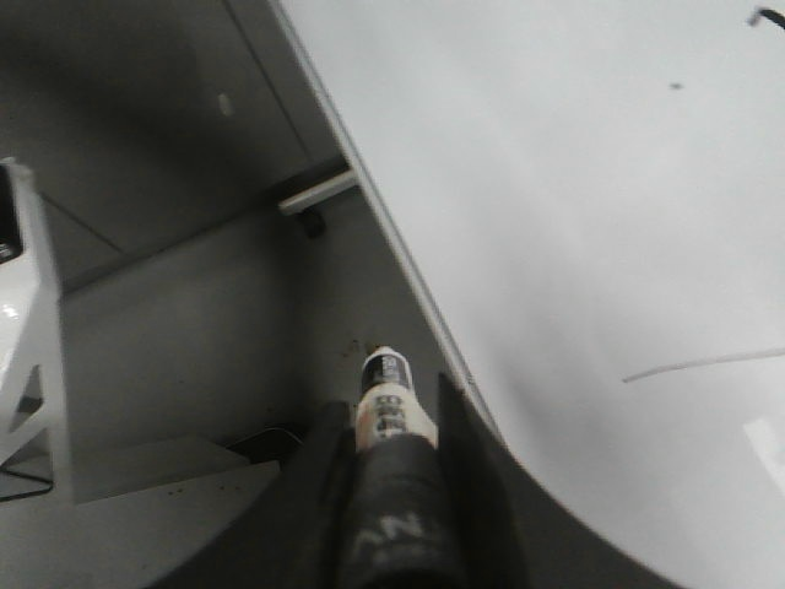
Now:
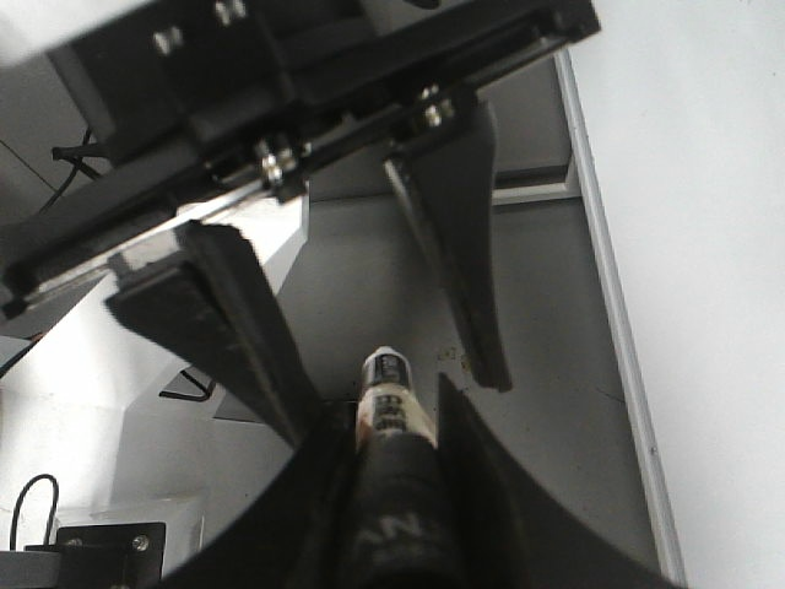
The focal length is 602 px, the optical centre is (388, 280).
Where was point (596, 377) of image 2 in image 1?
hidden
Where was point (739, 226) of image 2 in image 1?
[460, 136]
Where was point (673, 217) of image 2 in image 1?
[416, 148]
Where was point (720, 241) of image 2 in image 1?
[453, 155]
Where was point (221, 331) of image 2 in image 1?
moved
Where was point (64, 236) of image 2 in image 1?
moved
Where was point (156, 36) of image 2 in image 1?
out of view
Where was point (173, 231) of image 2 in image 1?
out of view
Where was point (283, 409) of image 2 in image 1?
moved
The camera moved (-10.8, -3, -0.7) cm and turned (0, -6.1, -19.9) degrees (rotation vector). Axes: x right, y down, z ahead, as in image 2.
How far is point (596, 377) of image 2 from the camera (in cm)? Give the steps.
In image 1: hidden, so can't triangulate
Depth ≈ 114.6 cm
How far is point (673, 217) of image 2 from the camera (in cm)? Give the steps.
In image 1: (416, 148)
Lens distortion: small
Without the rotation = (416, 148) rotated by (0, 6.1, 19.9) degrees = (524, 175)
Shift in x = 524 − 673 = -149 px
Pixels from centre = 524 − 388 = 136 px
Depth = (focal length × move right − pixels from centre × move ahead) ÷ shift = (602 × (-10.8) − 136 × (-0.7)) ÷ (-149) = (-6501.6 − (-95.2)) ÷ (-149) = -6406.4 ÷ (-149) = 43.0 cm
